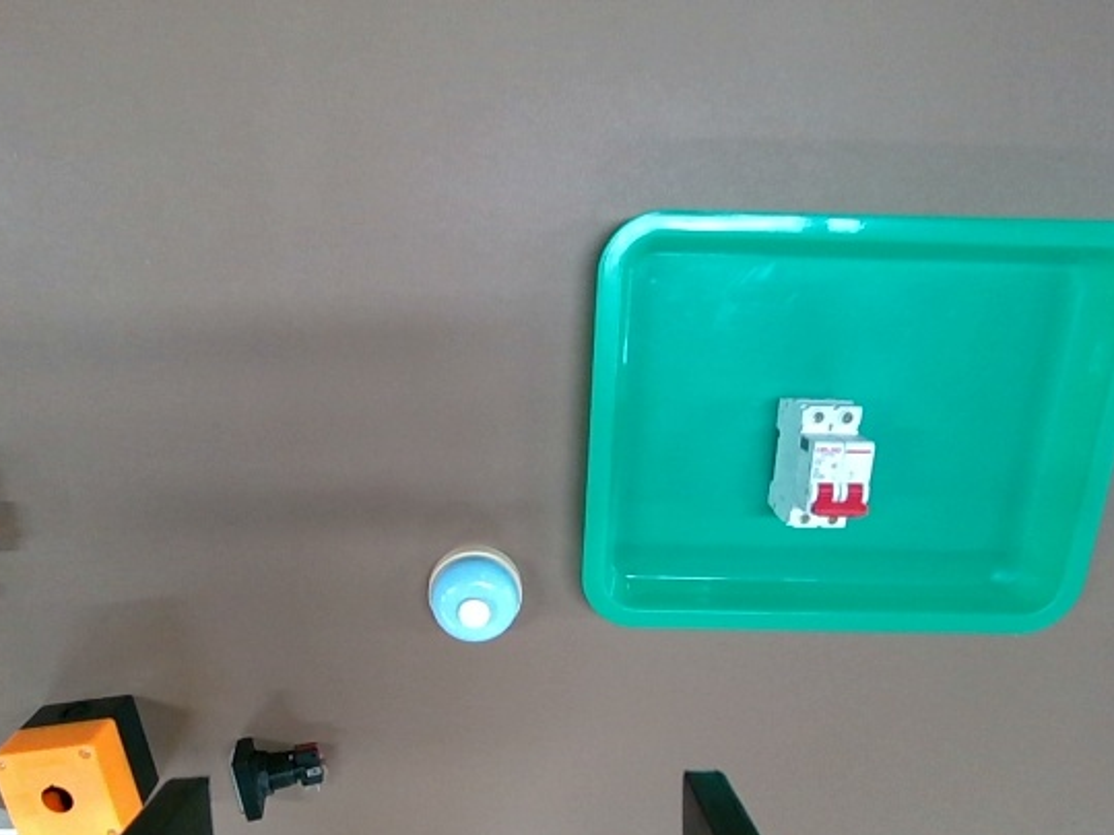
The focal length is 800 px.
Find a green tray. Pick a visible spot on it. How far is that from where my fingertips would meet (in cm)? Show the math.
Where the fingertips would meet: at (447, 788), depth ≈ 16.4 cm
Green tray: at (983, 339), depth ≈ 50.5 cm
Forward = object depth − fingertip depth = 50.5 − 16.4 = 34.1 cm
Right of the fingertips ≈ 31.9 cm
Down from the fingertips ≈ -16.1 cm
Total distance = √(forward² + right² + down²) = √(34.1² + 31.9² + (-16.1)²) = 49.4 cm
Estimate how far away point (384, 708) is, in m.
0.585
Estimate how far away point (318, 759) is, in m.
0.587
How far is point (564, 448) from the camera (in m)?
0.527
